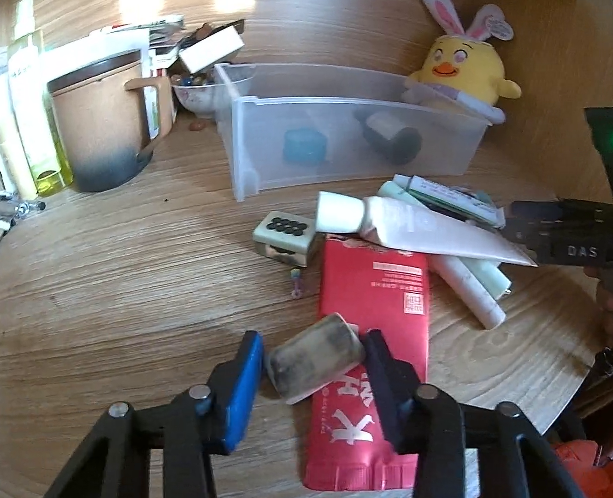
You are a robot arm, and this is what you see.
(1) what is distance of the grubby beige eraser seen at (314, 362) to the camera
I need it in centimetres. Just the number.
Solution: 11
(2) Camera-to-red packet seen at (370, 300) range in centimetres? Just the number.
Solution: 13
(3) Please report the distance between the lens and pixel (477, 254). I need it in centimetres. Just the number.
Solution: 14
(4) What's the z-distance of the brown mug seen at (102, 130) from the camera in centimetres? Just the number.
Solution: 16
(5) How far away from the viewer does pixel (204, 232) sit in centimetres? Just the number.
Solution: 18
